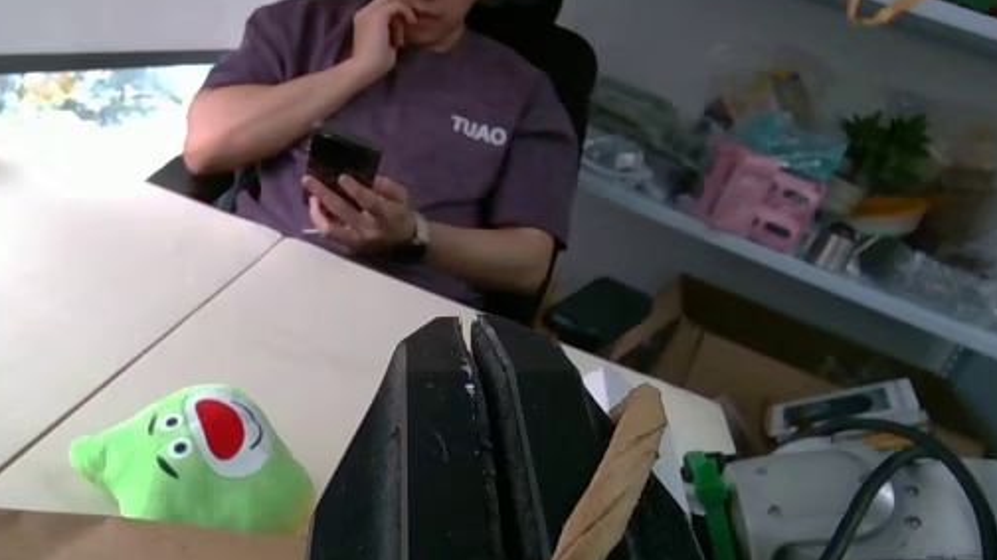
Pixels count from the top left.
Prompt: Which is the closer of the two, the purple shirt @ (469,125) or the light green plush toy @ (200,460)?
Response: The light green plush toy is closest.

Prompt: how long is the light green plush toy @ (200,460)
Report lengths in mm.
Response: About 102 millimeters, I think.

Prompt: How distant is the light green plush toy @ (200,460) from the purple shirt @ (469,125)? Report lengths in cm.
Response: The distance is about 82.4 centimeters.

